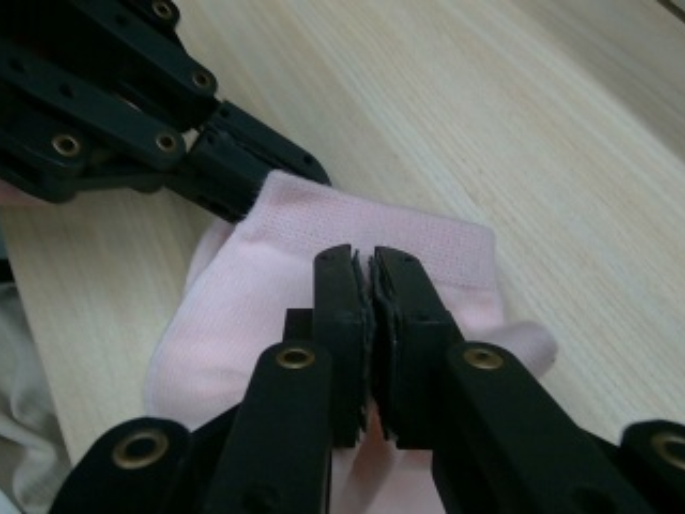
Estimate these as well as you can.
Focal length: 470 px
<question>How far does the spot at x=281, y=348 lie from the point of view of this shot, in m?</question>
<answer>Approximately 0.069 meters.</answer>
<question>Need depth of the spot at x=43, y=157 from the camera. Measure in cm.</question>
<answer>Somewhere near 9.5 centimeters.</answer>
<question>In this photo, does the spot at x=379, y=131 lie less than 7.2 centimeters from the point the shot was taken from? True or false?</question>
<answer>False.</answer>
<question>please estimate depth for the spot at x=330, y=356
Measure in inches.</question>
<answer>Around 2.7 inches.</answer>
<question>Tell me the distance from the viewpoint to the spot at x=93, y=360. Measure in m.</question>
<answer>Estimated at 0.140 meters.</answer>
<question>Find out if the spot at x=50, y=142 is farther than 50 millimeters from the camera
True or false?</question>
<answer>True.</answer>
